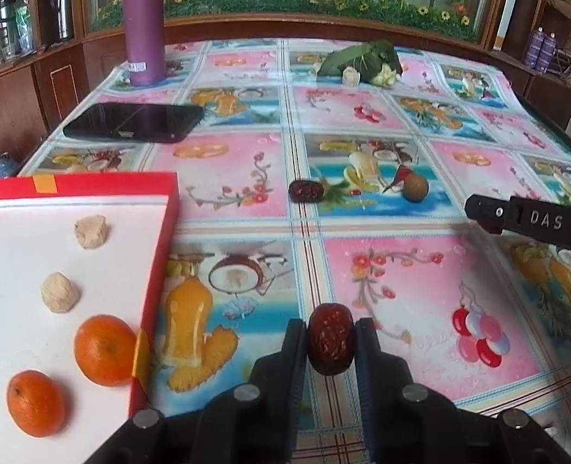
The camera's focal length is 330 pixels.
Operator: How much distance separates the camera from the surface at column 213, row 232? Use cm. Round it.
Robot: 23 centimeters from the camera.
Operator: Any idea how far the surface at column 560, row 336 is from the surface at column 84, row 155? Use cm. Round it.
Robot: That's roughly 46 centimeters.
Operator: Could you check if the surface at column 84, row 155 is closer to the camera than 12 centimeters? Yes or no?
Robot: No
